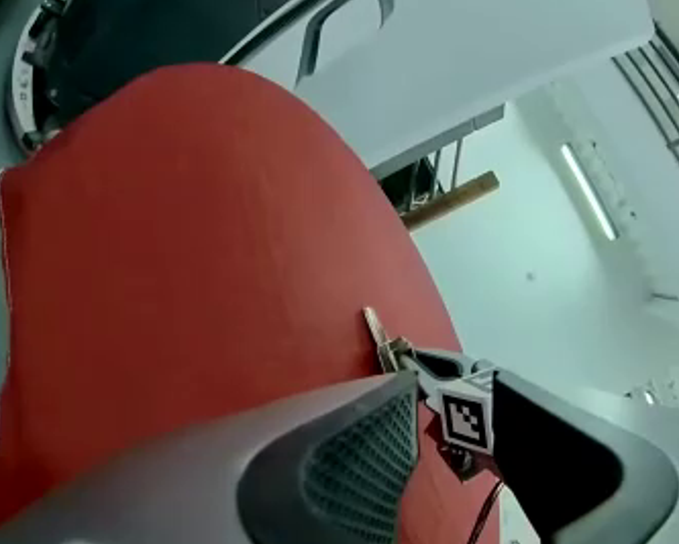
From where the picture was taken, the spot at pixel column 578, row 229 is about 2.84m away.
The estimated depth of the spot at pixel column 537, row 117 from the camera is 2.95m.
The picture puts the spot at pixel column 315, row 86 at a depth of 1.17m.
From the camera's viewpoint, the farther of the spot at pixel column 596, row 318 and the spot at pixel column 631, row 157 is the spot at pixel column 596, row 318.
Seen from the camera, the spot at pixel column 557, row 375 lies at a depth of 3.10m.
As far as I can tell, the spot at pixel column 376, row 43 is 1.07m from the camera.
